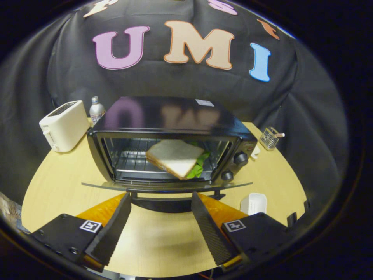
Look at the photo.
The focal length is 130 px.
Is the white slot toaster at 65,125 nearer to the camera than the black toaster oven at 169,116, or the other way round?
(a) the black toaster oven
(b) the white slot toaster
a
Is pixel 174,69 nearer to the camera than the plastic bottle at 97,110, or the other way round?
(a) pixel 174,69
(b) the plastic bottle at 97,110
b
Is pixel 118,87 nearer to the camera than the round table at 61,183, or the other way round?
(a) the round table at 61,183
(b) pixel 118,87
a
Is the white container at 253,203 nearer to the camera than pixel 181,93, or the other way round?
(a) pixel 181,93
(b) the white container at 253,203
b
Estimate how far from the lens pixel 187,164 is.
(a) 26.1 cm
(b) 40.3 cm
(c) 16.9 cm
a
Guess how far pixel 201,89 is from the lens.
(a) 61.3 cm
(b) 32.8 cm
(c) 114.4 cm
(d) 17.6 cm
a
